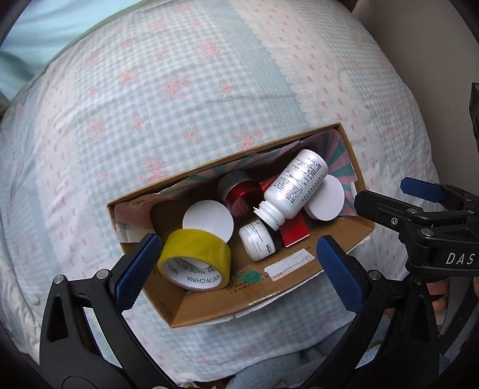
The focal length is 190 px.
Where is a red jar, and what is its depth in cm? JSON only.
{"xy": [237, 191], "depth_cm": 23.2}
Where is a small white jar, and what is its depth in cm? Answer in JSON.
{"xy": [258, 241], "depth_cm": 23.4}
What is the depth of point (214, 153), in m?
0.284
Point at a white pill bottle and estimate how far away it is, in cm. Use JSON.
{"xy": [295, 186], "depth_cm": 20.7}
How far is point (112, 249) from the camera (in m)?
0.250
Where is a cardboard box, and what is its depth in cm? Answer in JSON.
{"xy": [299, 278], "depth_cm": 19.5}
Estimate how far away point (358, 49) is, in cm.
33.9
